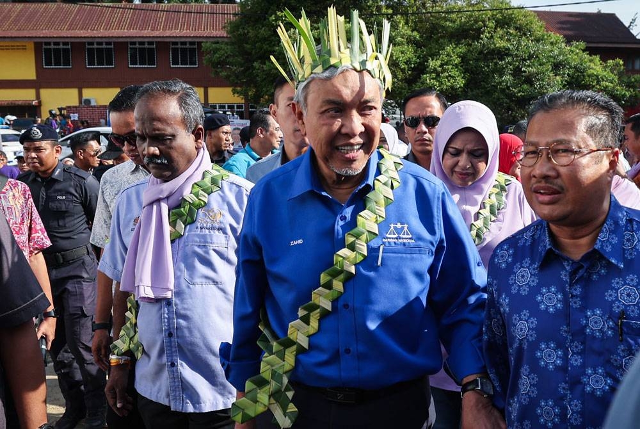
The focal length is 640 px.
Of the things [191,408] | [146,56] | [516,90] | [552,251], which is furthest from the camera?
[146,56]

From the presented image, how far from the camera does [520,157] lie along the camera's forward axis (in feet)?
8.04

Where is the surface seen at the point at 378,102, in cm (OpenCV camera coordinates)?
(23, -43, 249)

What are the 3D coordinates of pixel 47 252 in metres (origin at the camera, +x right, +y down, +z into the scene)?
(-2.50, 0.35, 5.88)

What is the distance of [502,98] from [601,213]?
59.8 ft

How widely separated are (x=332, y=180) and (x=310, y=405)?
0.87m

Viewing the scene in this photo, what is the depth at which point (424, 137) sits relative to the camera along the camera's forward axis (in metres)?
4.36

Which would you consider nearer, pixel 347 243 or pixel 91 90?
pixel 347 243

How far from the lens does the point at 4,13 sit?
113ft

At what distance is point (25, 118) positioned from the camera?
29953 millimetres

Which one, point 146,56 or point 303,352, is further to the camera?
point 146,56

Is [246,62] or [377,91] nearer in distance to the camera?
[377,91]

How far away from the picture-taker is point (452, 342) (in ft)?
7.96

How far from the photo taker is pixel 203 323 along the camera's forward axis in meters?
3.03

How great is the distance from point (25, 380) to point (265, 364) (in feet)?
2.84

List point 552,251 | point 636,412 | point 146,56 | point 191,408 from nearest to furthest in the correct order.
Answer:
point 636,412, point 552,251, point 191,408, point 146,56

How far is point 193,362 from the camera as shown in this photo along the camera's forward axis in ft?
9.91

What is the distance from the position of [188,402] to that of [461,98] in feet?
59.2

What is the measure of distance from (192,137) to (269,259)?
41.2 inches

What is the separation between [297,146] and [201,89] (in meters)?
31.1

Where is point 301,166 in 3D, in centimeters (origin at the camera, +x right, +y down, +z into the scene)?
(-8, -19, 257)

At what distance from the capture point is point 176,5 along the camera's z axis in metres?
35.2

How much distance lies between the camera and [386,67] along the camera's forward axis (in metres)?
2.62
